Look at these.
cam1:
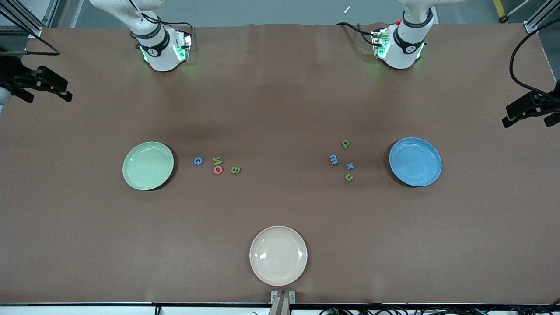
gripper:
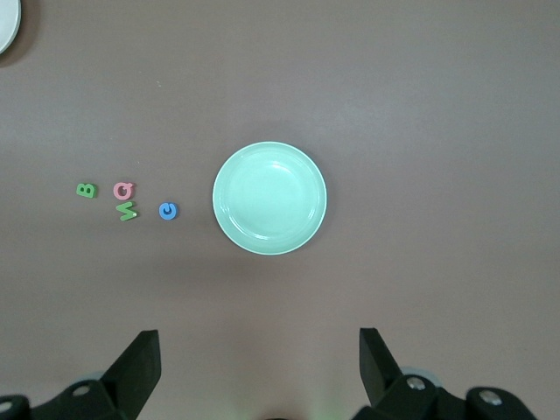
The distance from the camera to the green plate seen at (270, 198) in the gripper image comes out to 24.0 inches.
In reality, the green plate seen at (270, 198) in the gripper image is 7.8 inches wide.
